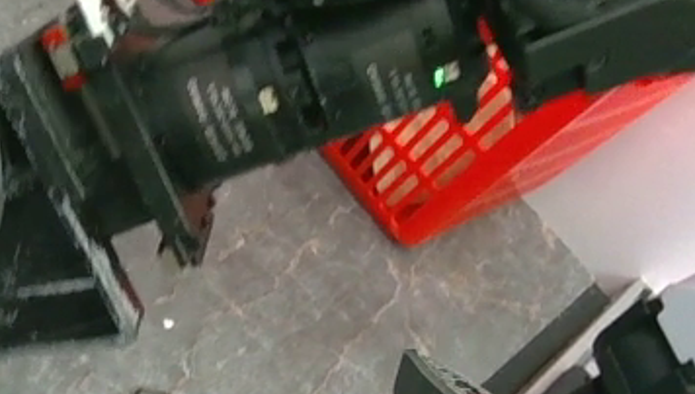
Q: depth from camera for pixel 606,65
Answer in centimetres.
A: About 27.3 centimetres.
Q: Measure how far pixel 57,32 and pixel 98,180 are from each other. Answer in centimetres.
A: About 4.9 centimetres.
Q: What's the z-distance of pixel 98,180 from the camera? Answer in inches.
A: About 10.5 inches.
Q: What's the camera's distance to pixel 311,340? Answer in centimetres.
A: About 56.6 centimetres.
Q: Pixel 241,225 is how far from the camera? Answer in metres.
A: About 0.601 metres.
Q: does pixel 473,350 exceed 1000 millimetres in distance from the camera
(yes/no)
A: No.
